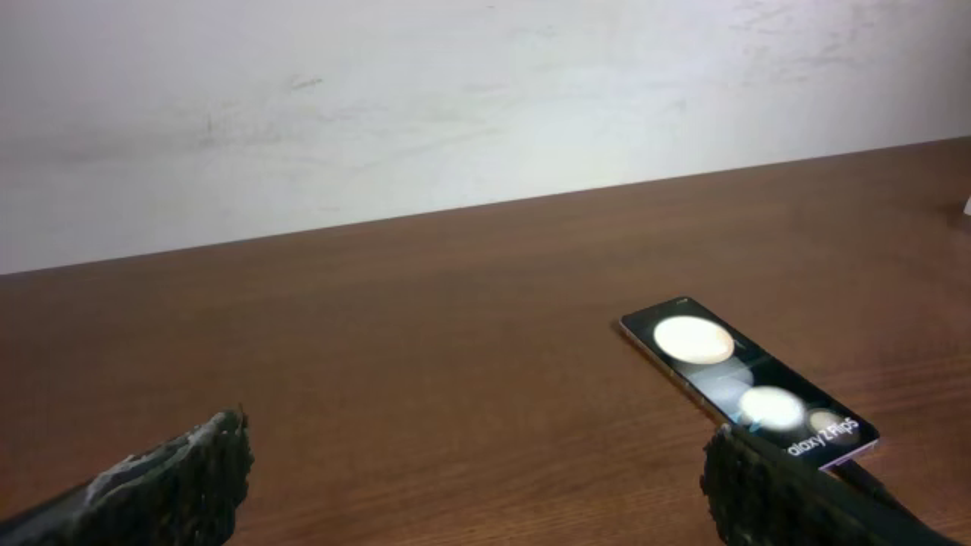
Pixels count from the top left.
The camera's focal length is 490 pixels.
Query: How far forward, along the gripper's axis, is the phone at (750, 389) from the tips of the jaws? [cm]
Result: Roughly 18.6 centimetres.
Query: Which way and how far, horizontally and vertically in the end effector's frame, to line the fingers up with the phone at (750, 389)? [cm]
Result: Aligning the claw with the phone at (750, 389) in the tool frame takes 17.3 centimetres to the right and 13.7 centimetres down.
